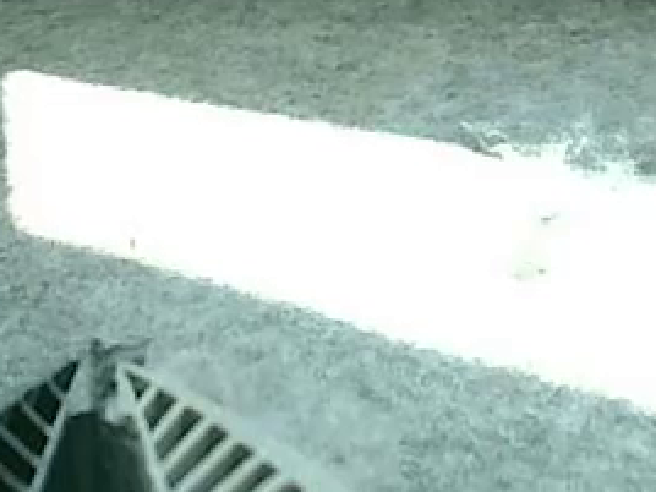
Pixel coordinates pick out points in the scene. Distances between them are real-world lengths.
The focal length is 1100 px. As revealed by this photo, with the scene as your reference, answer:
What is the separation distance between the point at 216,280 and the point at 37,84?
10.7cm

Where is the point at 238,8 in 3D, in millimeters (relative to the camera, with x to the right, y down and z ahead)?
(-29, -79, 365)

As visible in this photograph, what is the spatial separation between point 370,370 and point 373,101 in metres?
0.10

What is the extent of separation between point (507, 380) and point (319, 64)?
0.13 m

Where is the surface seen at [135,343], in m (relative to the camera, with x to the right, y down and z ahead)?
(-0.046, 0.024, 0.261)

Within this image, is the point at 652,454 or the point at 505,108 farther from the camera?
the point at 505,108

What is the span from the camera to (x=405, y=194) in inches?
11.67

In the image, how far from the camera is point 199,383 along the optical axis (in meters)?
0.25

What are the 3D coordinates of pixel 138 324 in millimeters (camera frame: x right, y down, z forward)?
(-46, 19, 265)

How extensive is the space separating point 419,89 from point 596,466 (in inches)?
5.21

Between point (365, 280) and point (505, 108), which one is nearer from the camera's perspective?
point (365, 280)

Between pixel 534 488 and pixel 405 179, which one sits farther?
pixel 405 179

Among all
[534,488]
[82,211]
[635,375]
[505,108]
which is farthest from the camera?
[505,108]

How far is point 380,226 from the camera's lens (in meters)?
0.29

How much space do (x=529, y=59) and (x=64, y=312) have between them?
15.9 cm

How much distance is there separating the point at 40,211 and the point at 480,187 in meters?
0.12

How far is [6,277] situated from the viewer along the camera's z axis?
0.28 meters

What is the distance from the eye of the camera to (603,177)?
299 mm

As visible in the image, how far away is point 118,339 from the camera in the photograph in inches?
10.28

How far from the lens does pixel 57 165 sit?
12.16 inches

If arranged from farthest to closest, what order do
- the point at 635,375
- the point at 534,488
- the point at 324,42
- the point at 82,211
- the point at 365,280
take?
the point at 324,42, the point at 82,211, the point at 365,280, the point at 635,375, the point at 534,488

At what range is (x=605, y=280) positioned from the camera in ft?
0.90

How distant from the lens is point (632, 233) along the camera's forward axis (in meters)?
0.28
